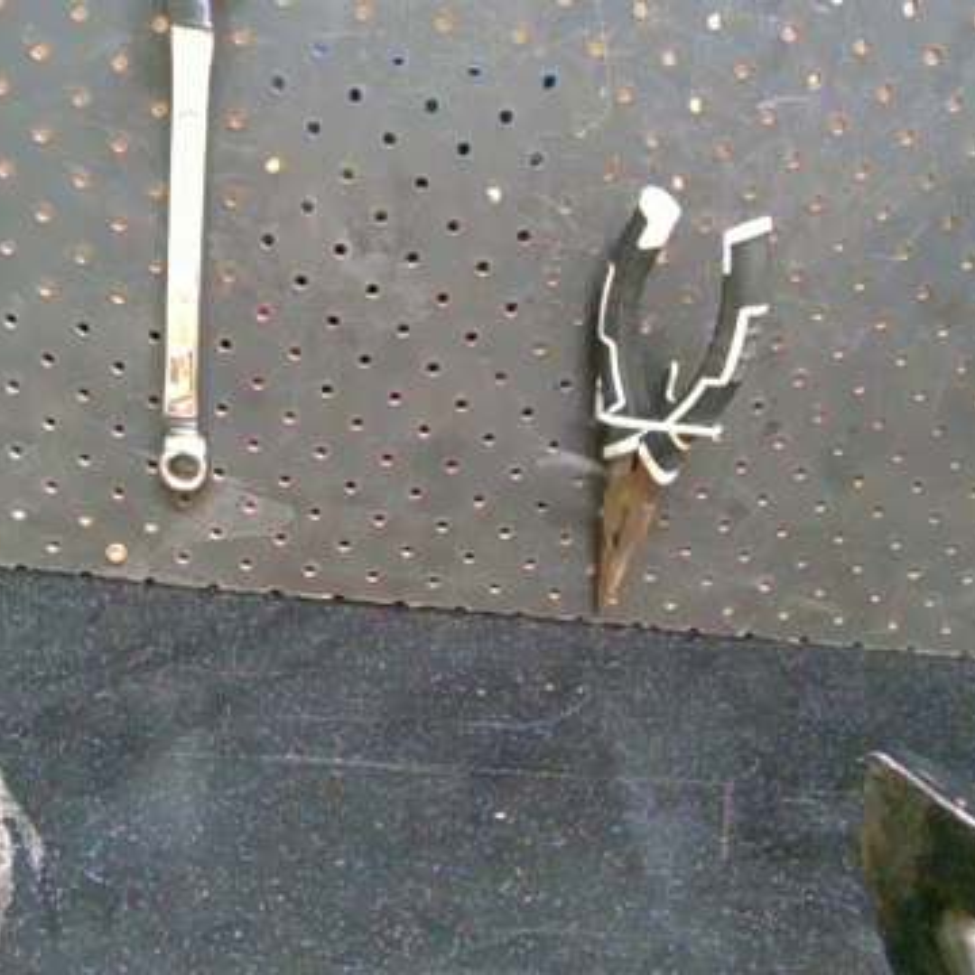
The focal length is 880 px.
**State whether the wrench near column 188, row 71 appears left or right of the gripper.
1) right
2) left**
2

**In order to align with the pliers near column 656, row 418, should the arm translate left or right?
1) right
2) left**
1

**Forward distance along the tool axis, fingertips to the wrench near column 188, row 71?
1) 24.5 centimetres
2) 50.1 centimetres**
1

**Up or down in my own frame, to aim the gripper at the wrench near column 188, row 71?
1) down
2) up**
2

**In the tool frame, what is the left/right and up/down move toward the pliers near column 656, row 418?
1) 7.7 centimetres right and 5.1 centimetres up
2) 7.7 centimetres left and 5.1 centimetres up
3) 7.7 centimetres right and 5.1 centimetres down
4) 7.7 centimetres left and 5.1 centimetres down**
3

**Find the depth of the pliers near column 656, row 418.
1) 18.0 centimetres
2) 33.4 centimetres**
2

